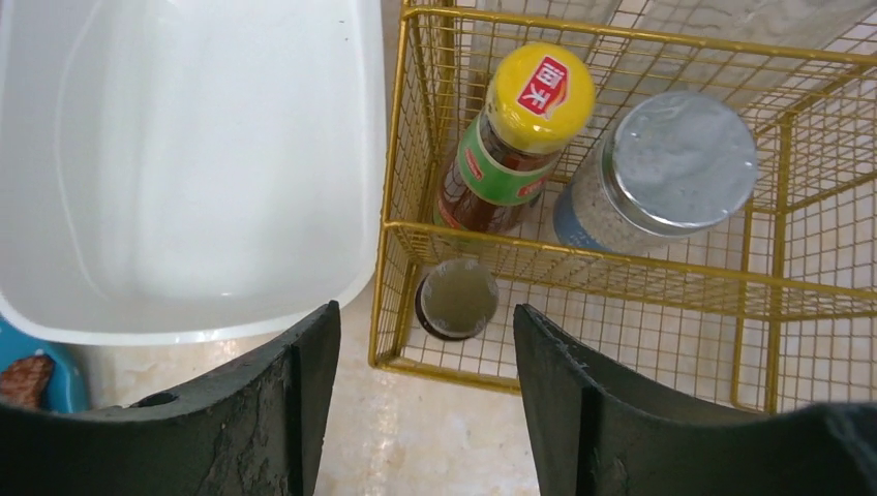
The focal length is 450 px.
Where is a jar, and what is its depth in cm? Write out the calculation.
Location: (665, 178)
Opposite edges: (624, 118), (677, 239)
Span in pixels = √((677 − 624)² + (239 − 118)²) = 132 px
Physical span ≈ 5.3 cm
Depth = focal length × physical span ÷ span in pixels = 450 × 5.3 ÷ 132 = 18.1 cm
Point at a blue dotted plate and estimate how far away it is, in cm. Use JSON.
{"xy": [65, 392], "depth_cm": 34.5}
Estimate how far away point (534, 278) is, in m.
0.342
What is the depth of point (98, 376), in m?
0.360
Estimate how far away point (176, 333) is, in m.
0.282
